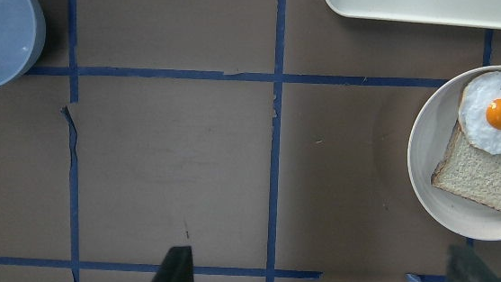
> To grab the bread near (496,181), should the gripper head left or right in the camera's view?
right
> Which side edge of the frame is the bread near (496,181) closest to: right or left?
right
